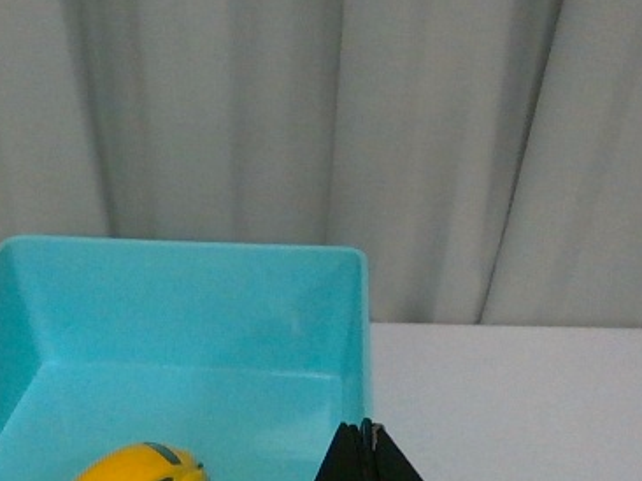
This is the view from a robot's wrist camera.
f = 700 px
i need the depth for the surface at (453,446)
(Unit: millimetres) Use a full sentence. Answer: Relative to the camera, the surface at (453,446) sits at a depth of 447 mm.
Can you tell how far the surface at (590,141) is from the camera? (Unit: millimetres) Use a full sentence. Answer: Measured from the camera, the surface at (590,141) is 470 mm away.
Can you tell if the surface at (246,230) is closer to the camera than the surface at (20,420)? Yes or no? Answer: No
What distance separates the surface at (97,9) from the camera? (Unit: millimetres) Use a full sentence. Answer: From where the picture was taken, the surface at (97,9) is about 434 mm away.
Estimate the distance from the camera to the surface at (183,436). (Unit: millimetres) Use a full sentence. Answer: The surface at (183,436) is at a depth of 438 mm.
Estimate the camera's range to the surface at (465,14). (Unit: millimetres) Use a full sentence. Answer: The z-distance from the camera to the surface at (465,14) is 436 mm.
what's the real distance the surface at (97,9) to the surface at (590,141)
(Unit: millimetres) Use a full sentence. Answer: The segment joining the surface at (97,9) and the surface at (590,141) has a length of 326 mm.
